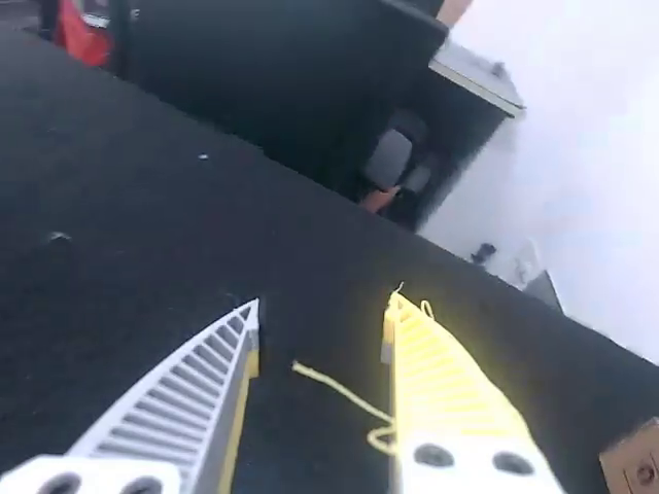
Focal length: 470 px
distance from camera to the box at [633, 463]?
314 millimetres from the camera.
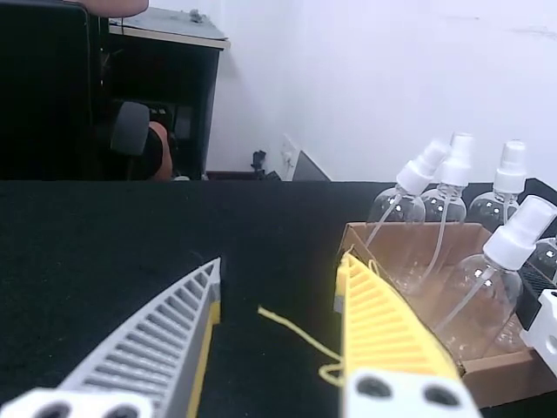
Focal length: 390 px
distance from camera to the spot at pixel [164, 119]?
2141 millimetres from the camera.
